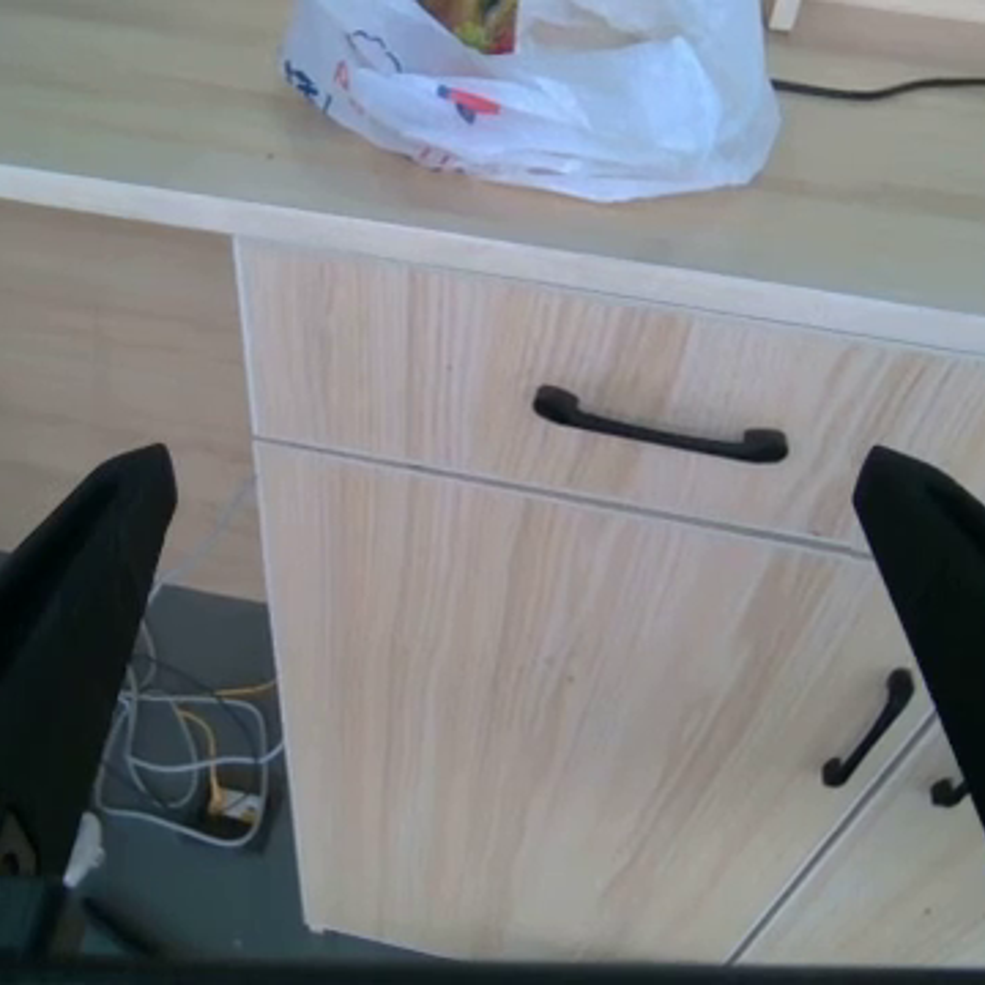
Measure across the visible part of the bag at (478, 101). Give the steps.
True span ≈ 24.0 cm
Edges: (307, 101), (772, 101)
Span in pixels = 772 − 307 = 465 px
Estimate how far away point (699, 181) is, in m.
0.44
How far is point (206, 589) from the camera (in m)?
1.39
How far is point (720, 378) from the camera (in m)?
0.44
